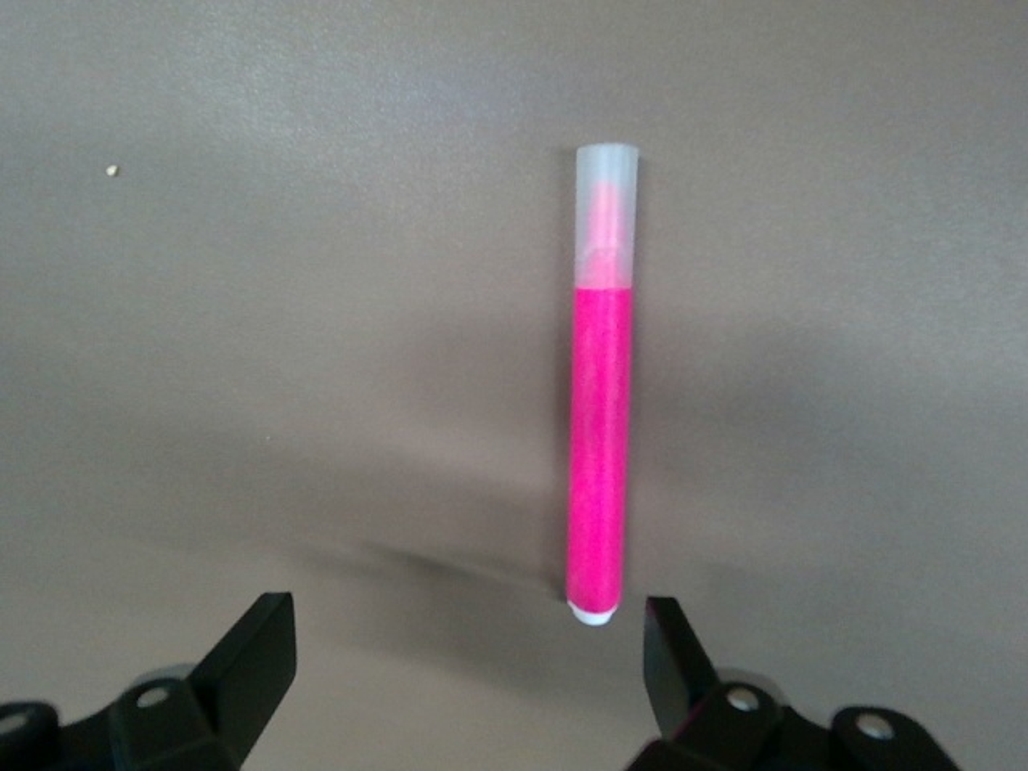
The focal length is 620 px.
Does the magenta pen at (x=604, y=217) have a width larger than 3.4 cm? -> nope
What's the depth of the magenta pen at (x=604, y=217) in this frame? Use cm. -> ~15.7 cm
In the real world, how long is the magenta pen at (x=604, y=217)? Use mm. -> ~131 mm
